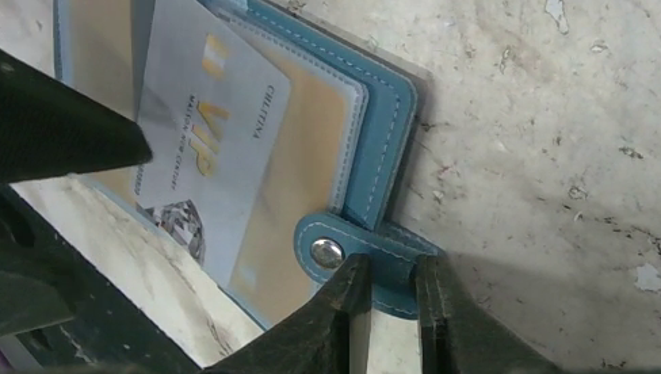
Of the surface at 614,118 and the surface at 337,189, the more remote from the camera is the surface at 337,189.
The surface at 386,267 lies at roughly 15.2cm from the camera.
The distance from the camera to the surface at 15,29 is 27.3cm.
